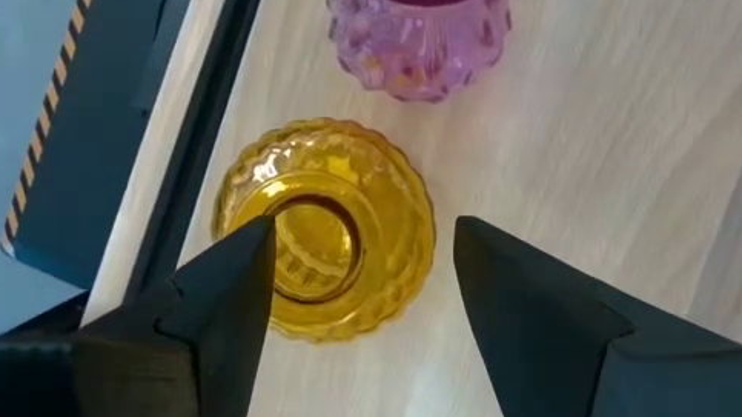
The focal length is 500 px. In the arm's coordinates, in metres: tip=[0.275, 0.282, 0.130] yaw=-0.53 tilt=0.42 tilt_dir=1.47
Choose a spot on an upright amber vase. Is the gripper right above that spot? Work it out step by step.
Upright amber vase: at (324, 228)
Spot straight below the gripper: (375, 235)
Gap right in the picture ≈ -0.011 m
Gap up in the picture ≈ 0.001 m
Picture right, in the arm's axes = (cos(yaw), sin(yaw)) = (cos(-0.53), sin(-0.53)) = (0.863, -0.506)
Picture up, in the arm's axes = (-sin(yaw), cos(yaw)) = (0.506, 0.863)
Move = gap right × picture right + gap up × picture up = -0.011 × (0.863, -0.506) + 0.001 × (0.506, 0.863) = (-0.009, 0.006) m
New position = tip + move = (0.275, 0.282) + (-0.009, 0.006) = (0.266, 0.288) m
Distance to move = √((-0.009)² + 0.006²) = 0.011 m
Lined up (within 0.02 m)? 0.011 < 0.02, so yes
